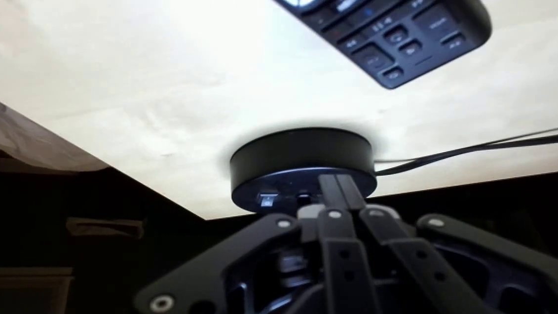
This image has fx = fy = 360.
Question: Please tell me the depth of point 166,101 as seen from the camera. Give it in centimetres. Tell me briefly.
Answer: Point 166,101 has a depth from the camera of 21.3 centimetres.

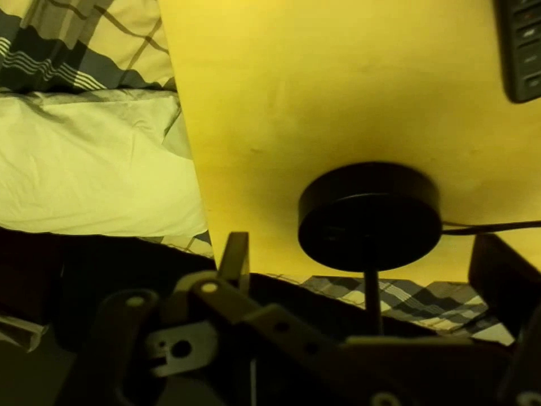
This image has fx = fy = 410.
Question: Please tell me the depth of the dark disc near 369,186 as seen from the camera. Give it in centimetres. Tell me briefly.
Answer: The dark disc near 369,186 has a depth from the camera of 30.7 centimetres.

